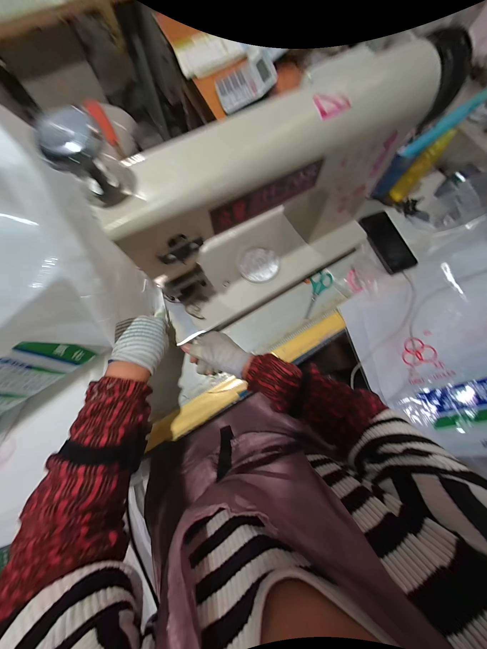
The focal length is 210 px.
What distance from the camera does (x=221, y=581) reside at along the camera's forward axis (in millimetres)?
182

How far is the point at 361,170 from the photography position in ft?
1.06

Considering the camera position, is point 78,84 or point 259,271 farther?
point 78,84

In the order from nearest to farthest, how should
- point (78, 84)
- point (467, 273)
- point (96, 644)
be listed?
point (96, 644) < point (467, 273) < point (78, 84)

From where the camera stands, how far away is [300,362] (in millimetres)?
476

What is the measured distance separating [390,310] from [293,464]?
1.386ft

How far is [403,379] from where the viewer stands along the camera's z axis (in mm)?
508

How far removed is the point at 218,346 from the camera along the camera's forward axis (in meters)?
0.38

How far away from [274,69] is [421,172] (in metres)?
0.50

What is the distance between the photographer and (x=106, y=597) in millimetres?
179

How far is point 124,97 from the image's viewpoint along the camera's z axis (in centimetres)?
150.2

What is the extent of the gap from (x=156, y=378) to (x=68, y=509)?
25.1 centimetres

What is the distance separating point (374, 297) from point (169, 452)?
61.5 centimetres

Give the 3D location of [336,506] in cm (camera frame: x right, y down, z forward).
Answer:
(9.4, 18.4, 20.7)

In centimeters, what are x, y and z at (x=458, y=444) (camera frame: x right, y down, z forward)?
(48.6, 27.2, 46.4)

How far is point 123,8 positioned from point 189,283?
1.78 m

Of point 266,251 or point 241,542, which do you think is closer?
point 241,542

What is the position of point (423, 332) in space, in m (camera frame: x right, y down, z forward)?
(0.445, 0.020, 0.507)

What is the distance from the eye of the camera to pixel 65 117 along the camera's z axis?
16.8 cm

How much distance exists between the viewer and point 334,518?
7.75 inches

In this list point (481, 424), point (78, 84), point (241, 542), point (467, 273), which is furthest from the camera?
point (78, 84)

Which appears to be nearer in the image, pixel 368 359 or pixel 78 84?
pixel 368 359

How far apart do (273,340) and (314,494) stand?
290 mm
